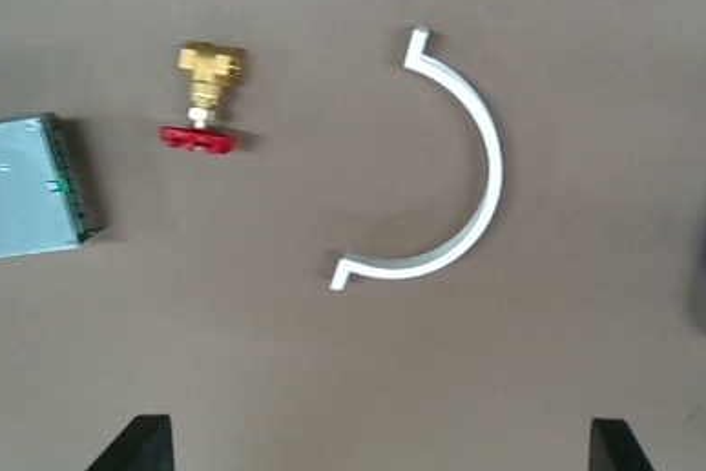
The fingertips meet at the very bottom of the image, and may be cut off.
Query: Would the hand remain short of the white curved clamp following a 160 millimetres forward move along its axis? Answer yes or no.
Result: Yes
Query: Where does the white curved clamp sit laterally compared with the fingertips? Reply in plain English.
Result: It's 28 millimetres to the left.
